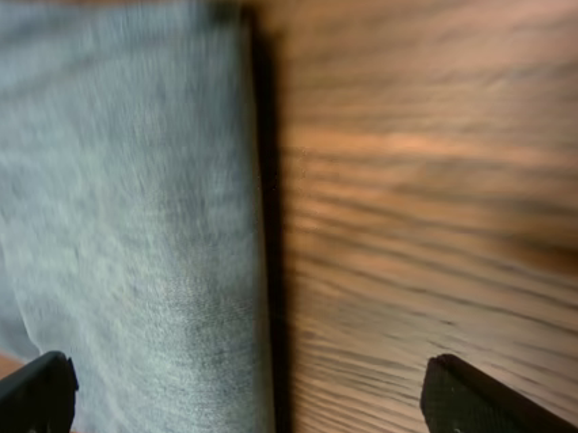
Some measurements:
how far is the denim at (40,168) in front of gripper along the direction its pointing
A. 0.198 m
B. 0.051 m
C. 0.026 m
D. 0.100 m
D.
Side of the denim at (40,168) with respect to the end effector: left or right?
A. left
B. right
A.
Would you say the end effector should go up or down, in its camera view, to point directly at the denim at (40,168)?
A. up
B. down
A.
